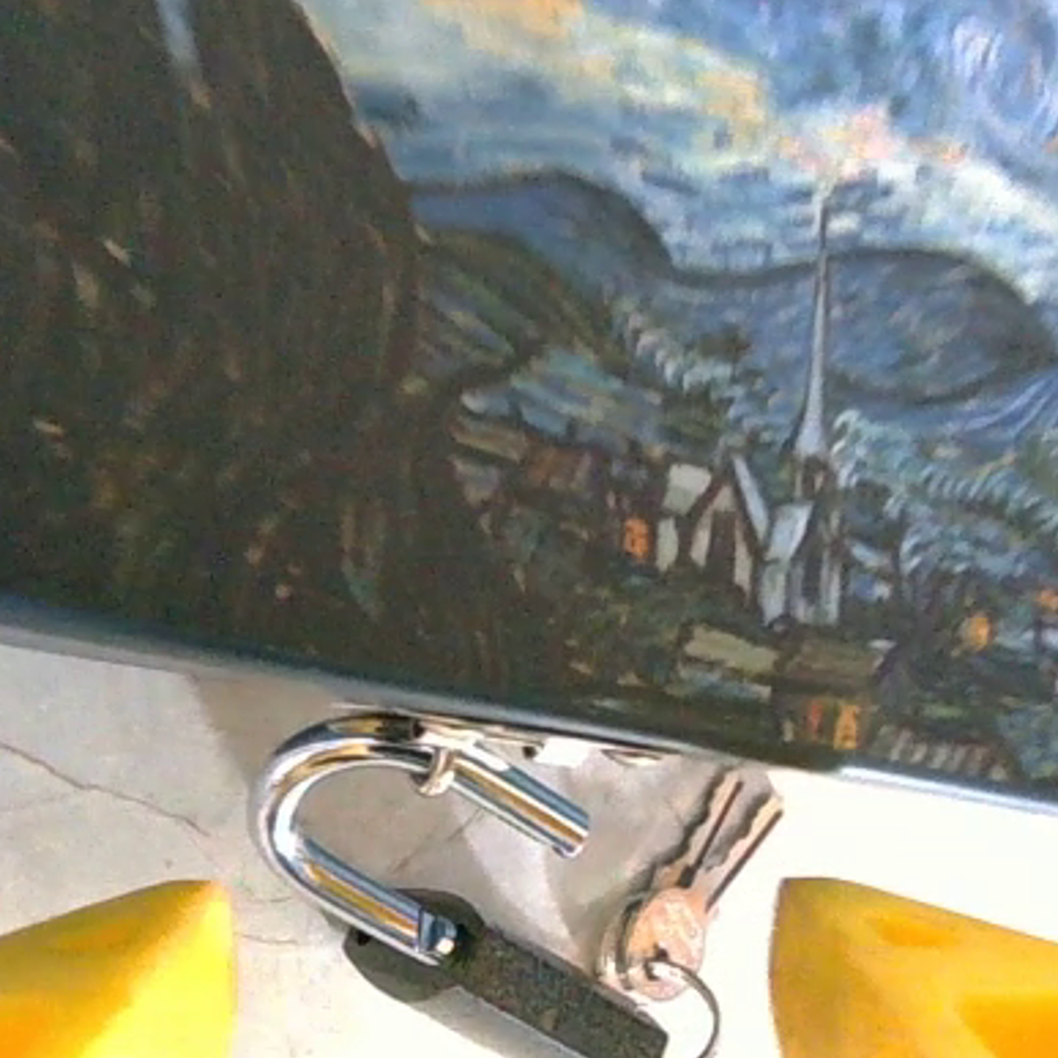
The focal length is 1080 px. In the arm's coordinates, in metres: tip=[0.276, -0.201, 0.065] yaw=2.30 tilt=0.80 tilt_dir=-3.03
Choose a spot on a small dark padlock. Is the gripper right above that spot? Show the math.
Small dark padlock: pixel (520, 1001)
Where the gripper would land: (386, 902)
Gap right in the picture ≈ 0.013 m
Gap up in the picture ≈ -0.011 m
Picture right, in the arm's axes = (cos(yaw), sin(yaw)) = (cos(2.30), sin(2.30)) = (-0.666, 0.746)
Picture up, in the arm's axes = (-sin(yaw), cos(yaw)) = (-0.746, -0.666)
Move = gap right · picture right + gap up · picture up = 0.013 · (-0.666, 0.746) + (-0.011) · (-0.746, -0.666) = (0.000, 0.017) m
Target = tip + move = (0.276, -0.201) + (0.000, 0.017) = (0.276, -0.184) m
Distance to move = √(0.000² + 0.017²) = 0.017 m
Lined up (within 0.02 m)? 0.017 < 0.02, so yes
